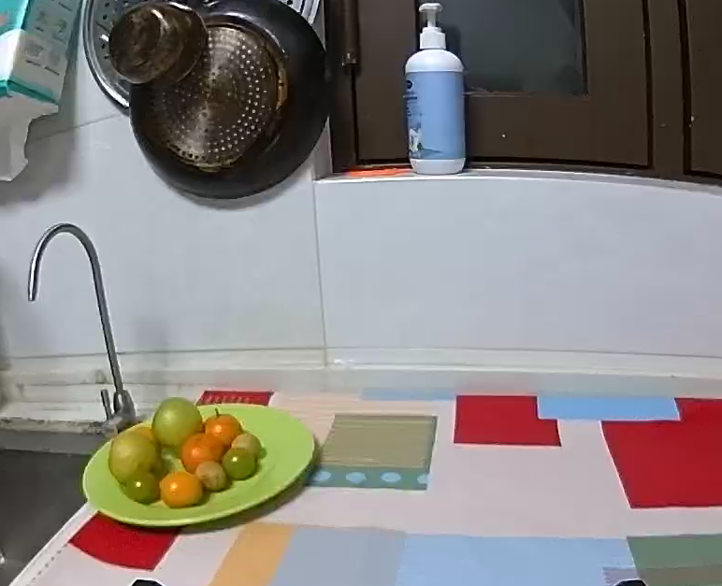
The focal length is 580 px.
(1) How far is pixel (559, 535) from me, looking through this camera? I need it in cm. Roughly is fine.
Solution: 38 cm
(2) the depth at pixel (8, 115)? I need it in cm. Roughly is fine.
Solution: 55 cm
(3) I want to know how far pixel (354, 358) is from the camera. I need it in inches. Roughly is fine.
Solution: 25 in
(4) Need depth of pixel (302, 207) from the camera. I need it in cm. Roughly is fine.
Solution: 61 cm
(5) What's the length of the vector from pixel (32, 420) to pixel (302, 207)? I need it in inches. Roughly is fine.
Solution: 18 in
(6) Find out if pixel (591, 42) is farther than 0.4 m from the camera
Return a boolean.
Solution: true
